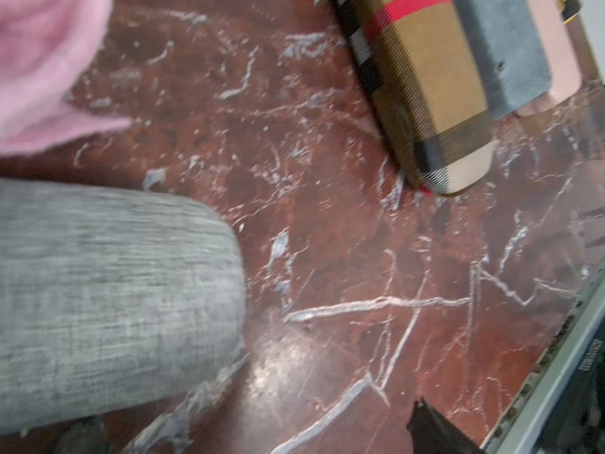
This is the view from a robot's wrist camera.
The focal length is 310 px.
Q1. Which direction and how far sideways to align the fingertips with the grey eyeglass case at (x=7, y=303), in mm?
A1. 59 mm to the left

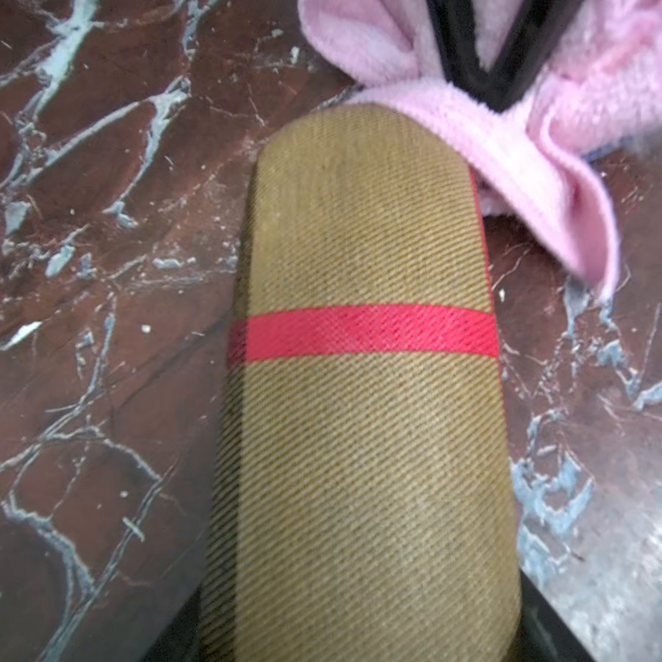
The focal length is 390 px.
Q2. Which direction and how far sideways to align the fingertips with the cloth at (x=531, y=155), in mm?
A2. 46 mm to the right

